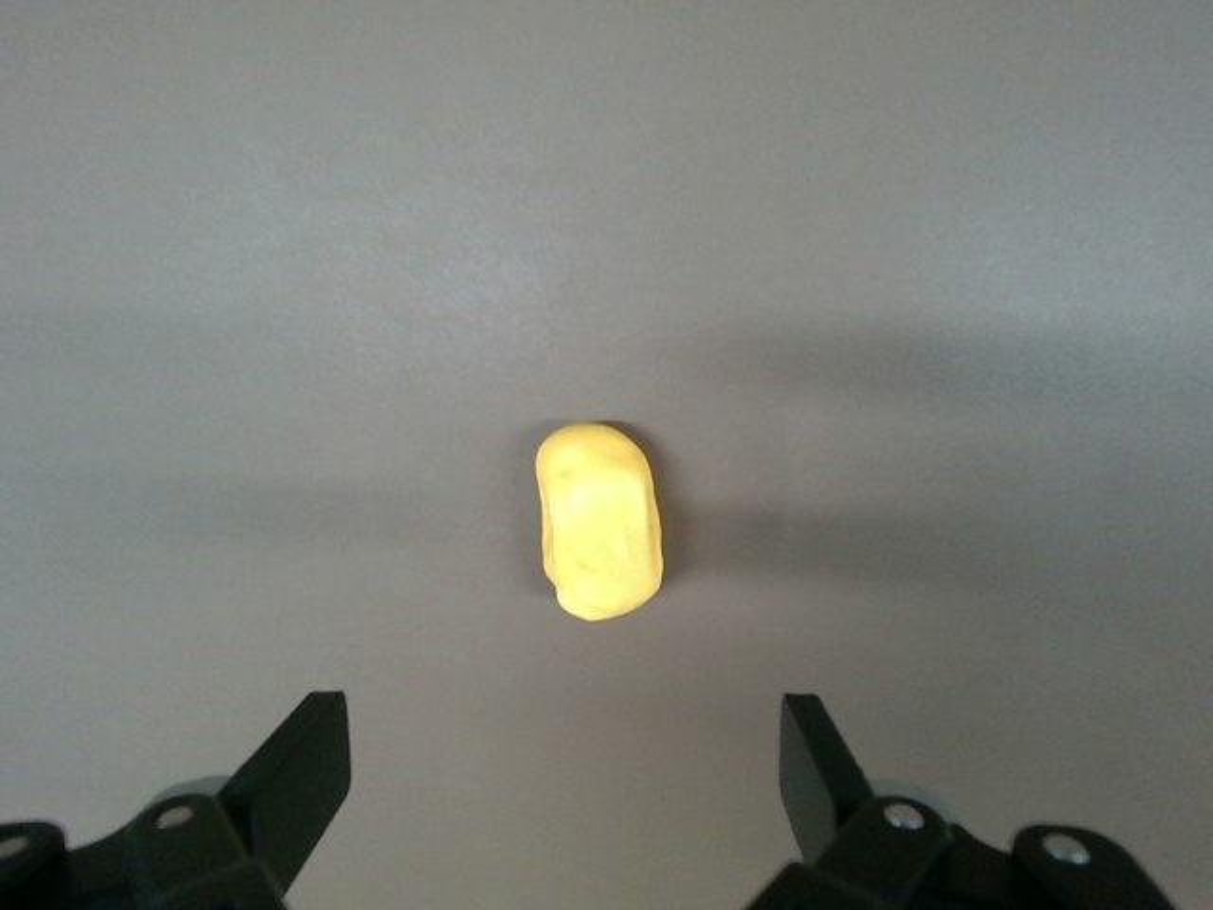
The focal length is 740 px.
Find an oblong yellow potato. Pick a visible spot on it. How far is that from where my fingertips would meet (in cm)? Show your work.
Where the fingertips would meet: at (566, 740), depth ~ 16.4 cm
Oblong yellow potato: at (603, 564), depth ~ 31.2 cm
Ahead = object depth - fingertip depth = 31.2 - 16.4 = 14.8 cm
Right of the fingertips ~ 0.7 cm
Down from the fingertips ~ -2.0 cm
Total distance = sqrt(ahead**2 + right**2 + down**2) = sqrt(14.8**2 + 0.7**2 + (-2.0)**2) = 15.0 cm
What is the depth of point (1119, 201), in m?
0.320
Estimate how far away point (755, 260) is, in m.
0.337
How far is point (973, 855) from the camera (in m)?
0.103
